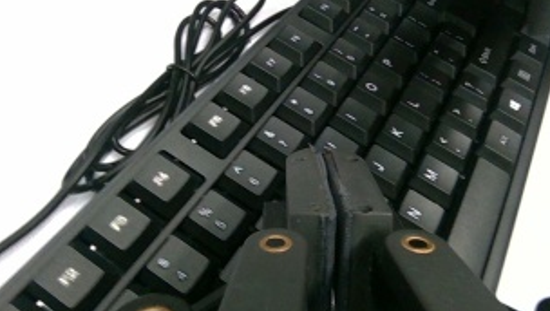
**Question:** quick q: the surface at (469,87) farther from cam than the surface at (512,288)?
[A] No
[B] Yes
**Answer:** B

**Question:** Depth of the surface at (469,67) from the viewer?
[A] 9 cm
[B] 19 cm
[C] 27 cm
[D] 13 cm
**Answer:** B

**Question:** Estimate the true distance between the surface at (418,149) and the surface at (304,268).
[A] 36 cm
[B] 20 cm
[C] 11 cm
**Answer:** C

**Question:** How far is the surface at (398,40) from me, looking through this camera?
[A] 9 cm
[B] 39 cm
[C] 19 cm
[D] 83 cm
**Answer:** C

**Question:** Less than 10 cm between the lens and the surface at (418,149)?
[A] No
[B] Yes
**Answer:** A

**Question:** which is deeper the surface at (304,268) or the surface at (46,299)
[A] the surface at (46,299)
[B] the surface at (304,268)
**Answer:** A

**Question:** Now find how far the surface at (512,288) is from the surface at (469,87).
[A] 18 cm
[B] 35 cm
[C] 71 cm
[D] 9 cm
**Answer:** D

